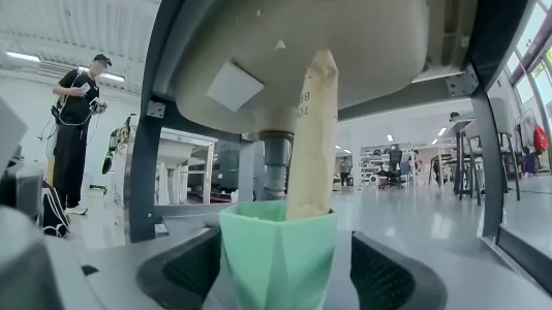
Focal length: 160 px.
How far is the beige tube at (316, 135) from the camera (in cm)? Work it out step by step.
Actual span: about 2.6 cm
Edges: (295, 133), (335, 137)
Span in pixels = sqrt((335 - 295)^2 + (137 - 133)^2) = 40 px
Depth = focal length * actual span / span in pixels = 160 * 2.6 / 40 = 10.4 cm
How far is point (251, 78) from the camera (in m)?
0.167
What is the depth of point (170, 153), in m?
0.723
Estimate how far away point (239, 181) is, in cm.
52.5
